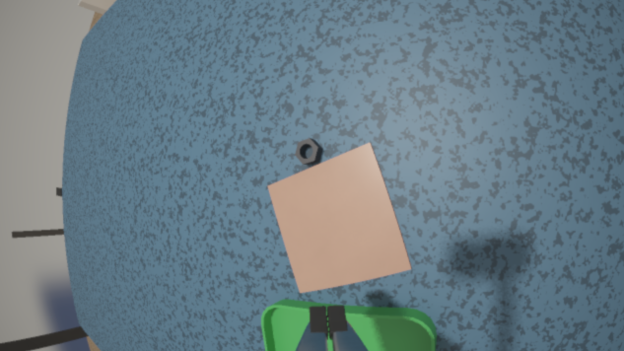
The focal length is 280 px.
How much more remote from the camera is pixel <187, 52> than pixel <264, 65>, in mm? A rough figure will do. 65 mm
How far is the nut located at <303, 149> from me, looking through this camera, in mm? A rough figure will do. 238 mm
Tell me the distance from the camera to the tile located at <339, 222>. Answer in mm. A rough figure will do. 222 mm
